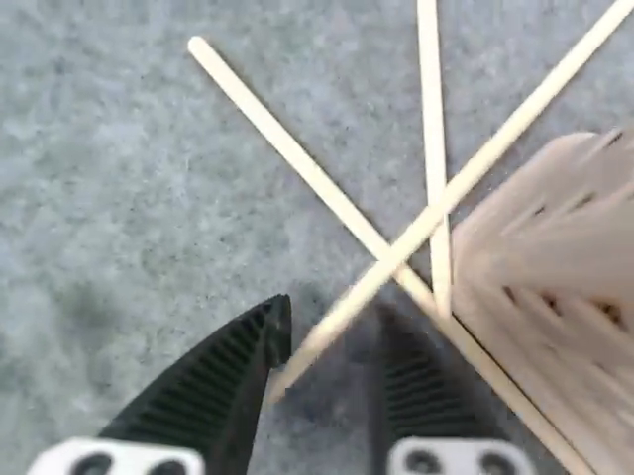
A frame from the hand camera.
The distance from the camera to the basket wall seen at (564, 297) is 8.1 cm.
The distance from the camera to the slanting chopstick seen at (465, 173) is 13.5 cm.
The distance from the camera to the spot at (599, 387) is 9.0 cm.
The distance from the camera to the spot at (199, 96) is 13.1 cm.
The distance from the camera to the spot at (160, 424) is 8.3 cm.
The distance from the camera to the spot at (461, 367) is 13.1 cm.
